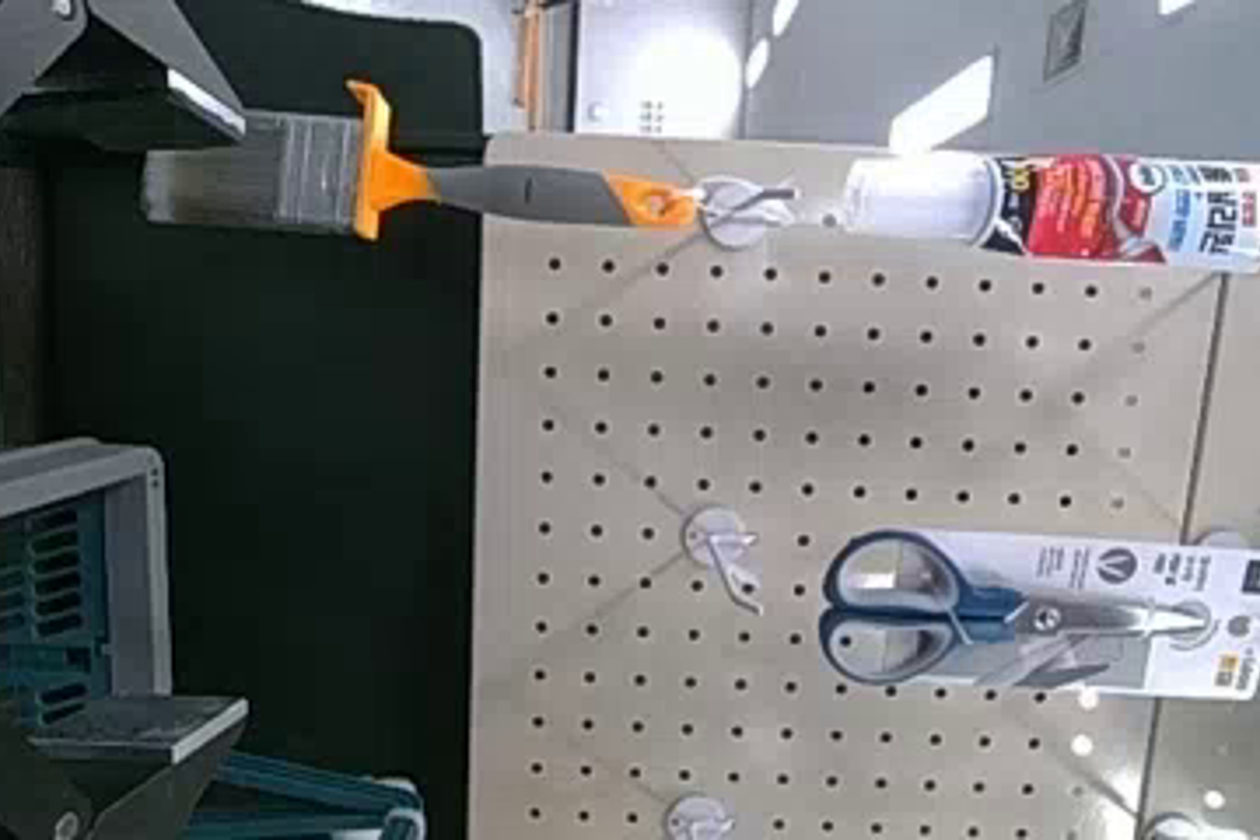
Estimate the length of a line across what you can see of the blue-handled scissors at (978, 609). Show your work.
Physical span ≈ 16.1 cm
Edge pixels: (827, 609), (1181, 609)
Span in the image = 1181 − 827 = 354 px
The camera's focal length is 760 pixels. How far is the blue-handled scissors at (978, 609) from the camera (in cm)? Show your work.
Distance = focal length × physical span / span in the image = 760 × 16.1 / 354 = 34.6 cm
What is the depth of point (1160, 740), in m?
0.438
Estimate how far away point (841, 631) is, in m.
0.430
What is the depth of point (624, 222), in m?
0.323
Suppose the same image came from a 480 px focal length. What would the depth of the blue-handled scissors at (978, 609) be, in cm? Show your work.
Distance = focal length × physical span / span in the image = 480 × 16.1 / 354 = 21.8 cm
